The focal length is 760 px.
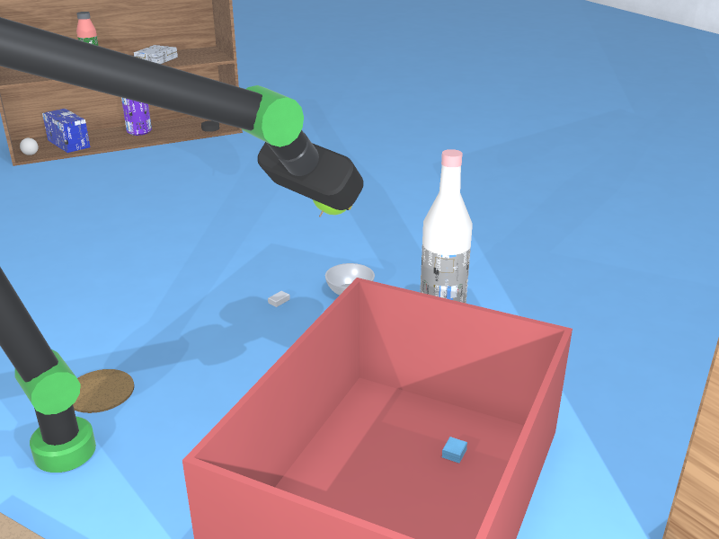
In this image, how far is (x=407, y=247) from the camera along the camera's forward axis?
4.958 feet

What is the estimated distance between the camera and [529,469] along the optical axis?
857mm

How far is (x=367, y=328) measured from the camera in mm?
1090

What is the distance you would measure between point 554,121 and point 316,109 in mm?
699

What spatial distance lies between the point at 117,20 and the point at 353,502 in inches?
61.47

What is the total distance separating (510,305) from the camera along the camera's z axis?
1321 millimetres

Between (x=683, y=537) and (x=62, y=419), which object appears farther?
(x=62, y=419)

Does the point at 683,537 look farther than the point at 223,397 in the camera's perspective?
No

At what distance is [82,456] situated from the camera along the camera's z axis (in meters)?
0.976

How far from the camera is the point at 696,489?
0.784 meters

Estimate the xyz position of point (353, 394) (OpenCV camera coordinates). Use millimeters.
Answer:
(-8, 182, 1105)

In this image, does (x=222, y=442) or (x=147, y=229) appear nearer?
(x=222, y=442)

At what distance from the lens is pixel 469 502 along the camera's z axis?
0.925 m

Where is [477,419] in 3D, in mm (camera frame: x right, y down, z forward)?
(164, 208, 1058)

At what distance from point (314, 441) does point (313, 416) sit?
0.037m

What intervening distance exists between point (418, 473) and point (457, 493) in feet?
0.188

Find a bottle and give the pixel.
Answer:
(447, 236)

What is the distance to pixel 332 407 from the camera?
1.065 m
